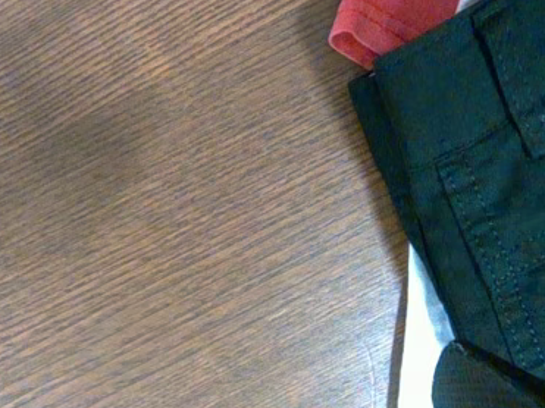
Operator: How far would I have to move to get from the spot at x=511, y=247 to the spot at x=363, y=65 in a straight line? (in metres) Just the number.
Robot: 0.086
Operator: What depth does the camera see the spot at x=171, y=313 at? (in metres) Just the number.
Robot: 0.190
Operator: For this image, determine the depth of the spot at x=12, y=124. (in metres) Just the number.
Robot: 0.179
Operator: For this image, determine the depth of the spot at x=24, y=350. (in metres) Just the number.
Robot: 0.182
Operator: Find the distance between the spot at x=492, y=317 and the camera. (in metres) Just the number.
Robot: 0.181
